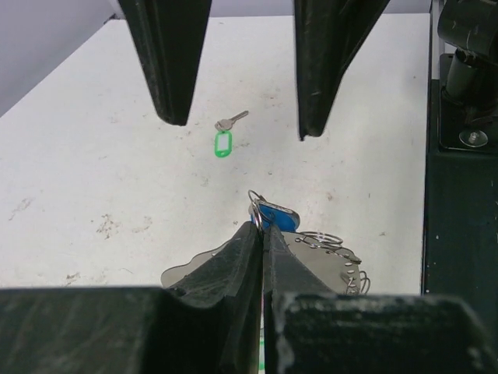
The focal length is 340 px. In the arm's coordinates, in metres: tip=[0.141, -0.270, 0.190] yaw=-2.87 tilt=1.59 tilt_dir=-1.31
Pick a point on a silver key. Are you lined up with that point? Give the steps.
Silver key: at (223, 125)
Going straight down, the gripper lands at: (297, 347)
Error right in the image ≈ -0.094 m
Error up in the image ≈ 0.301 m
Image right, in the arm's axes = (cos(yaw), sin(yaw)) = (cos(-2.87), sin(-2.87)) = (-0.963, -0.268)
Image up, in the arm's axes = (-sin(yaw), cos(yaw)) = (0.268, -0.963)
Move = error right * image right + error up * image up = -0.094 * (-0.963, -0.268) + 0.301 * (0.268, -0.963) = (0.171, -0.265) m
Target = tip + move = (0.141, -0.270) + (0.171, -0.265) = (0.312, -0.535) m
Distance to move = sqrt(0.171^2 + (-0.265)^2) = 0.315 m
Lined up (within 0.02 m)? 0.315 >= 0.02, so no
